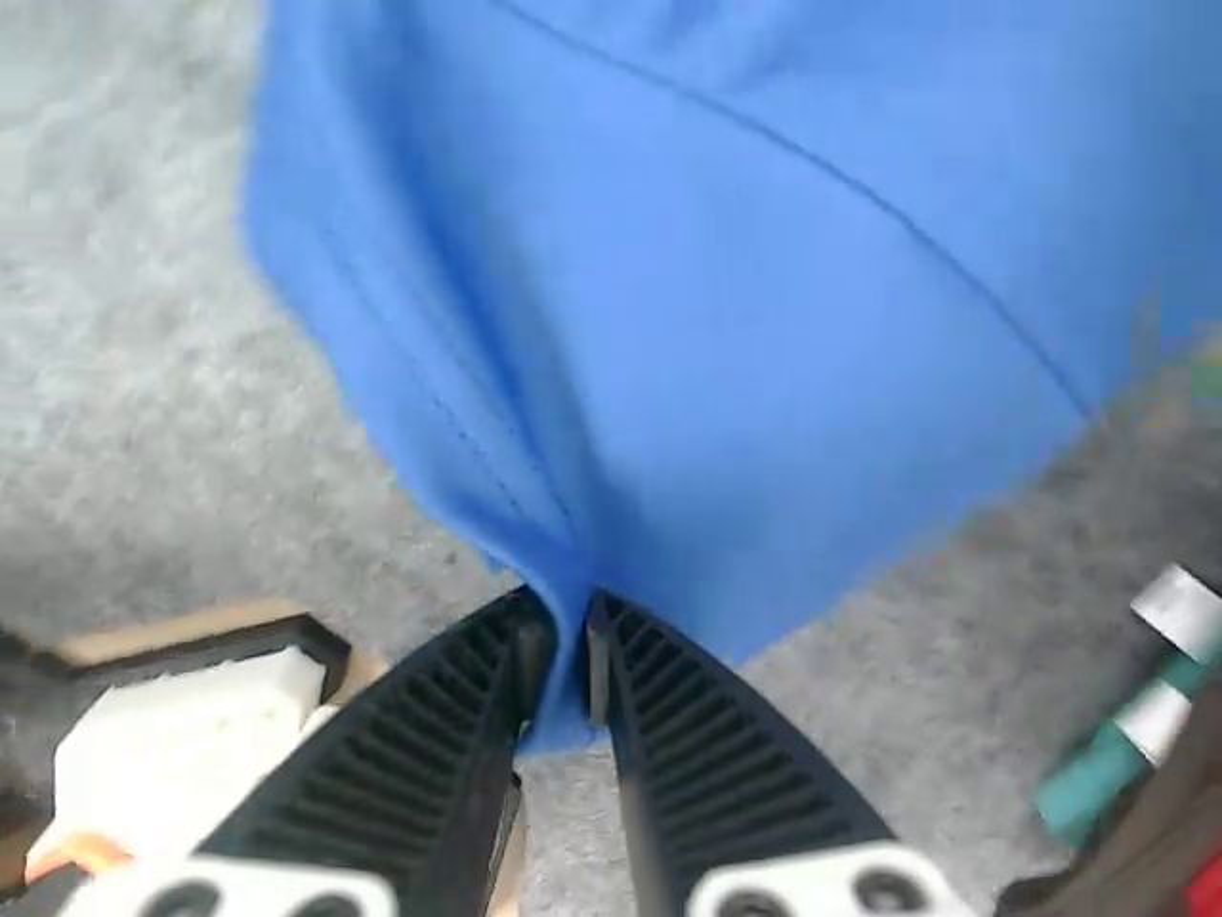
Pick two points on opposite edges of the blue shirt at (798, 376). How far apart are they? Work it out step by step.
True span ≈ 15.7 cm
Edges: (337, 376), (1137, 376)
Apparent span = 1137 − 337 = 800 px
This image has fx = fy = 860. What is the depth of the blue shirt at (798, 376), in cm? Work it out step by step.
Distance from the camera = focal length × true span / apparent span = 860 × 15.7 / 800 = 16.9 cm
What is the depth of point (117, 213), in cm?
16.0
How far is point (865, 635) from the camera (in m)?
0.200
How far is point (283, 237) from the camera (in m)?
0.158
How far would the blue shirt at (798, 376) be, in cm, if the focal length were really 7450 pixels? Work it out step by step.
Distance from the camera = focal length × true span / apparent span = 7450 × 15.7 / 800 = 146.2 cm
